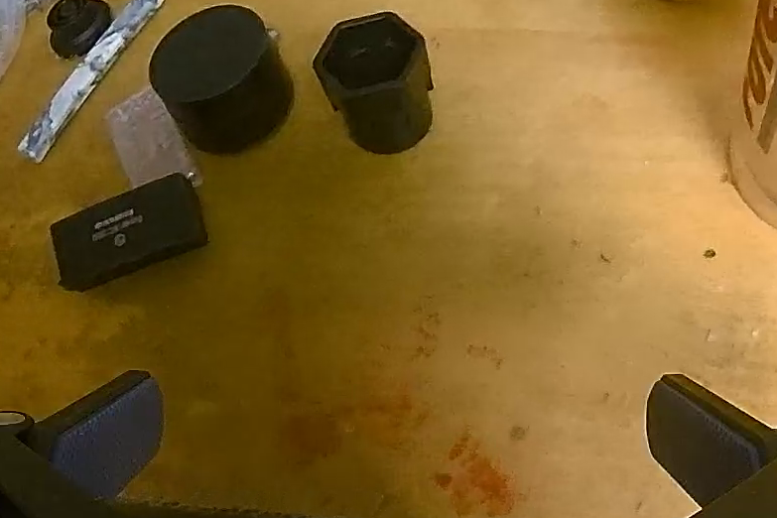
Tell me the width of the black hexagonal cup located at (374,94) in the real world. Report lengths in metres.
0.044 m
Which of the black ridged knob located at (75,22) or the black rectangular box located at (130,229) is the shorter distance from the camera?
the black rectangular box
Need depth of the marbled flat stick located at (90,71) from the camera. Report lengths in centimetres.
37.6 cm
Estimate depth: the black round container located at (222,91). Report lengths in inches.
12.0 in
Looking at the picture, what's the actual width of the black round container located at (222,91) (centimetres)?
5.6 cm
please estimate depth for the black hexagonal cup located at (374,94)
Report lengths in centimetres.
28.5 cm
